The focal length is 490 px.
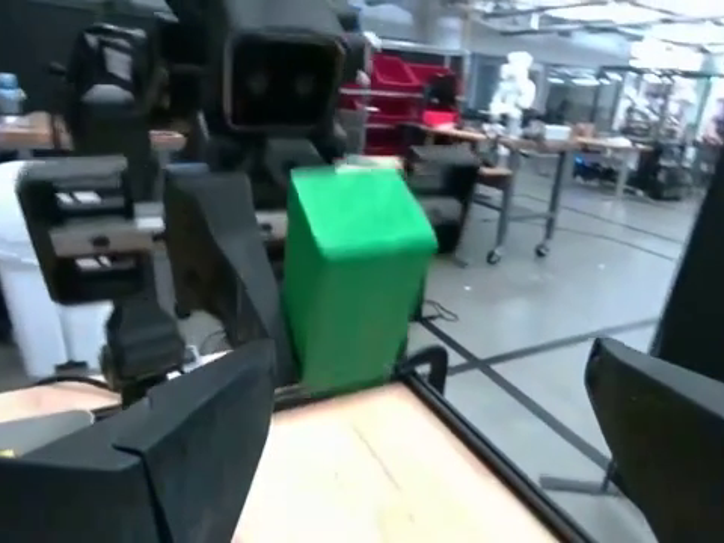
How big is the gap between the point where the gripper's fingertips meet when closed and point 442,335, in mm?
2841

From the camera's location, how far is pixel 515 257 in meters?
4.367

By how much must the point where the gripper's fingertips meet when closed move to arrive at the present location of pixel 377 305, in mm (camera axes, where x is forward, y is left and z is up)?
(23, 12, 10)

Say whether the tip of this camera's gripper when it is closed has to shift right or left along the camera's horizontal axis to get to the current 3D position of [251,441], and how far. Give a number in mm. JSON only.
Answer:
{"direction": "left", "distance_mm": 37}

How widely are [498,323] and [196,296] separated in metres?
3.061

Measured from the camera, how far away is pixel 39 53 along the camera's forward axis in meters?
3.426

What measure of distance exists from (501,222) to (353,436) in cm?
369.7

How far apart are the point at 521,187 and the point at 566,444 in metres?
3.489

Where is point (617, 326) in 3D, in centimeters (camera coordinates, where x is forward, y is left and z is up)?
(312.7, -169.3, -36.4)

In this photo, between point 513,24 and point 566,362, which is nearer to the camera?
point 566,362

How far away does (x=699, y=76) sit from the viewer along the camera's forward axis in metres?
5.146

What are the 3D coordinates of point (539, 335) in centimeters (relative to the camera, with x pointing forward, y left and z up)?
(295.5, -109.8, -39.6)

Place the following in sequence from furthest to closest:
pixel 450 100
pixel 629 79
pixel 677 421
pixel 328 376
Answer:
pixel 629 79 > pixel 450 100 > pixel 328 376 > pixel 677 421

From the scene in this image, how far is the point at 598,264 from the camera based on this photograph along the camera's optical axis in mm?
4264

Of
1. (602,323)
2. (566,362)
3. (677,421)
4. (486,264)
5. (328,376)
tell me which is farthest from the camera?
(486,264)

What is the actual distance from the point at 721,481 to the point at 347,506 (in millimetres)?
532

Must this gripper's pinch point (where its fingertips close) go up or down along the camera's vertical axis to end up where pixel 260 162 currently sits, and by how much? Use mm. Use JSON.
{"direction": "up", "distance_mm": 64}

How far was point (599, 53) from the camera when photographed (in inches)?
216.85

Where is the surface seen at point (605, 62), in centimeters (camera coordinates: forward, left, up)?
(552.4, -285.1, 244.4)

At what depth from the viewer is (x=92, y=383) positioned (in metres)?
0.720

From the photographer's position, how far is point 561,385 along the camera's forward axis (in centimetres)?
243.1

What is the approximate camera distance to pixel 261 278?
0.531ft

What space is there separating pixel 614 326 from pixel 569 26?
3.973 metres

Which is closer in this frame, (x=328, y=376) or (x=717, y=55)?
(x=328, y=376)

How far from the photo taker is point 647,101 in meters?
5.461

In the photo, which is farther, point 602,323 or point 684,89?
point 684,89

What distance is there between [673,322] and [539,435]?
2.996 feet
